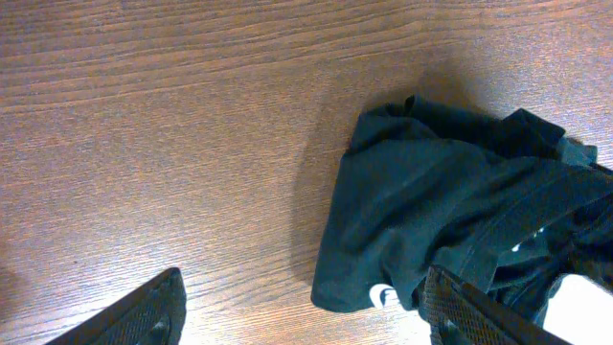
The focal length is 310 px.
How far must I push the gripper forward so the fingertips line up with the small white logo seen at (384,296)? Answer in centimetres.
8.3 cm.
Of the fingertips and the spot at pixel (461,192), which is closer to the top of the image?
The spot at pixel (461,192).
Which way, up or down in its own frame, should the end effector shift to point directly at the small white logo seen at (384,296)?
Down.
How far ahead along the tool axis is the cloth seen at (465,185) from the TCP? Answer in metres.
0.087 m.
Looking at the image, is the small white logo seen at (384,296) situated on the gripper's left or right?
Right.
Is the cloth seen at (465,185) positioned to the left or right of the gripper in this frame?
Right.
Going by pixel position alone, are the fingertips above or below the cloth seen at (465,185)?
Below.
